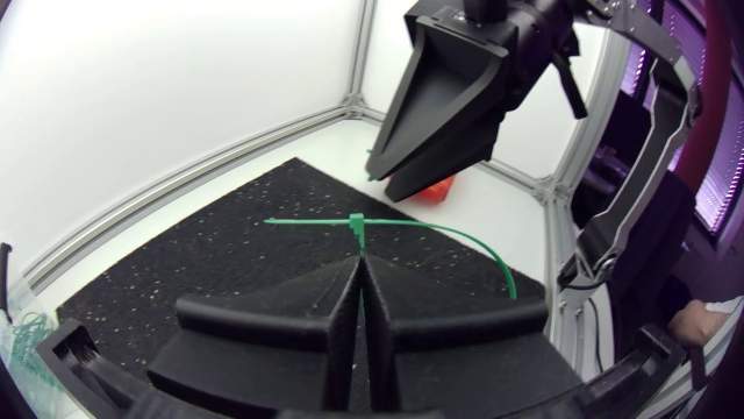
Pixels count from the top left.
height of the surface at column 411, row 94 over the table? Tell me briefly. It's 28.3cm up.
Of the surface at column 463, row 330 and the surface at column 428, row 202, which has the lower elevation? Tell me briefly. It's the surface at column 428, row 202.
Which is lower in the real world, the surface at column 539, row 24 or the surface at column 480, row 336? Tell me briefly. The surface at column 480, row 336 is lower.
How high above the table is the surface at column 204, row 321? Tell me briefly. It's 27.0cm up.
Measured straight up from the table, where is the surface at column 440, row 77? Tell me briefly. Its height is 29.5cm.
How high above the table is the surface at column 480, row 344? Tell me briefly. Its height is 27.6cm.
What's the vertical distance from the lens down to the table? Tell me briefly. It's 31.6cm up.
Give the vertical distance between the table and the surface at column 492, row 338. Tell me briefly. Its height is 27.6cm.
